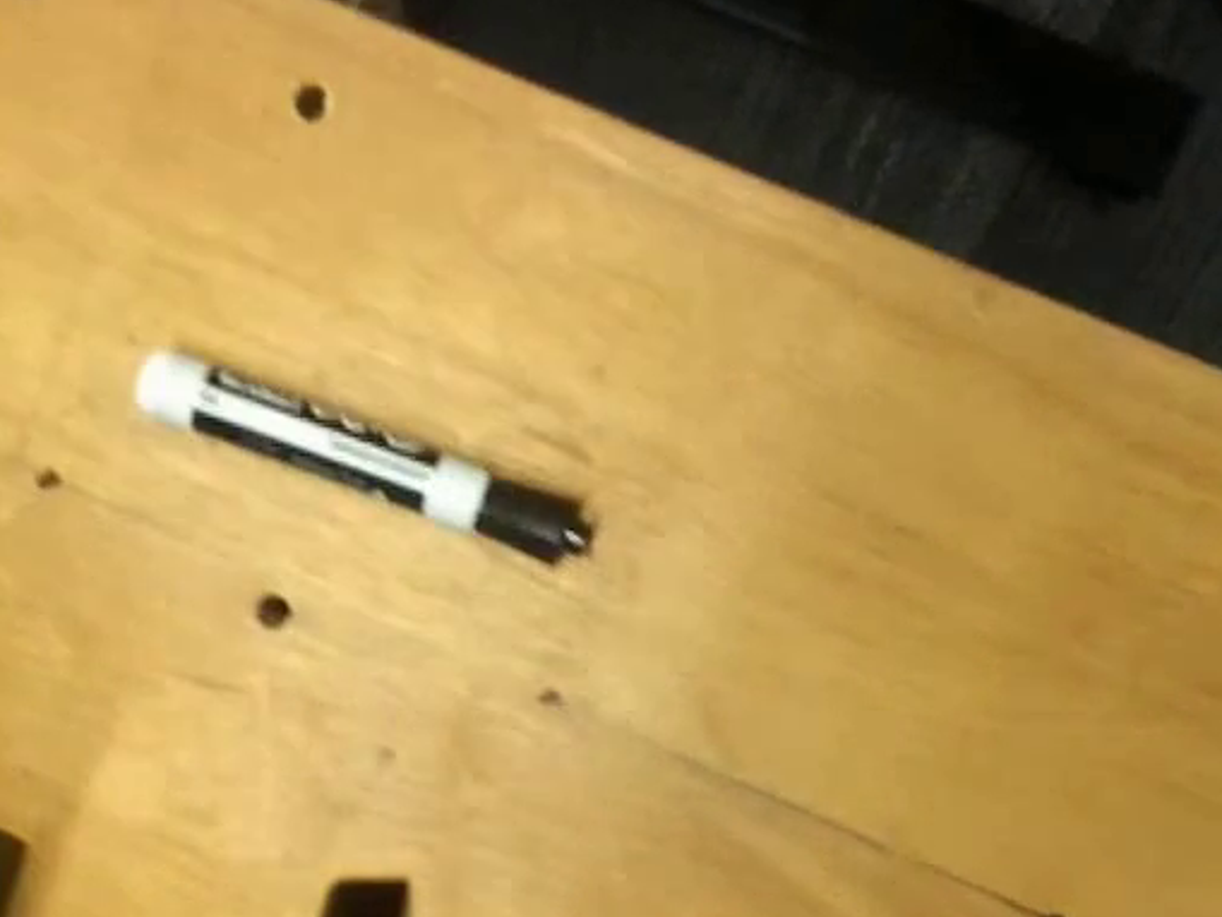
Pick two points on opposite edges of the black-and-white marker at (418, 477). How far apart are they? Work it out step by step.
True size ≈ 12.1 cm
Opposite edges: (141, 376), (589, 540)
Size in pixels = sqrt((589 - 141)^2 + (540 - 376)^2) = 477 px
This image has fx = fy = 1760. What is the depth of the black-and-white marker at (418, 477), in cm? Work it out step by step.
Distance = focal length * true size / size in pixels = 1760 * 12.1 / 477 = 44.6 cm
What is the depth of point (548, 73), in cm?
129.9
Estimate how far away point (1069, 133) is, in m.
1.248
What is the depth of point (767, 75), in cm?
128.1
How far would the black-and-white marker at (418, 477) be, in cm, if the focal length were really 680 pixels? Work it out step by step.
Distance = focal length * true size / size in pixels = 680 * 12.1 / 477 = 17.2 cm
